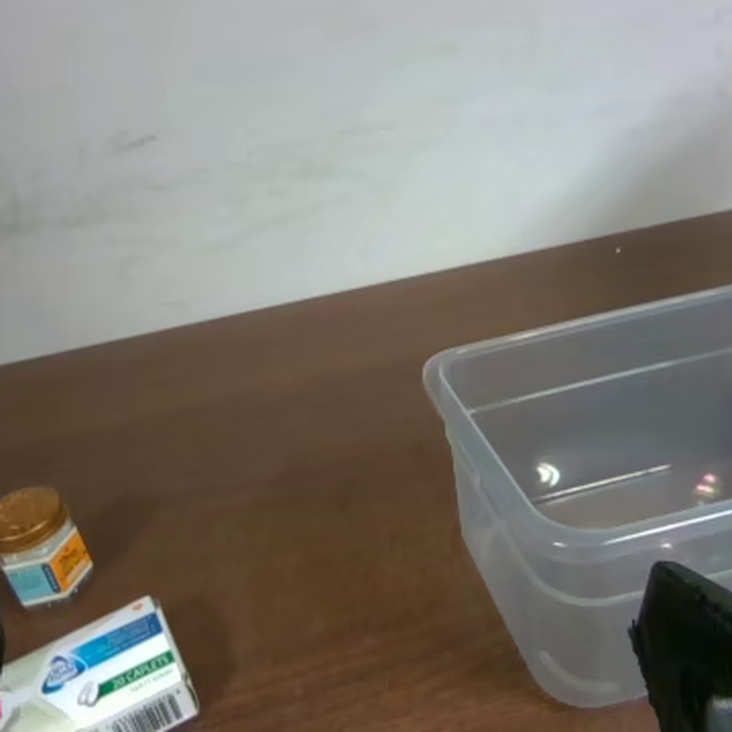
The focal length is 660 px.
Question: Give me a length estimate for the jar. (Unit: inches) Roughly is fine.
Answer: 2

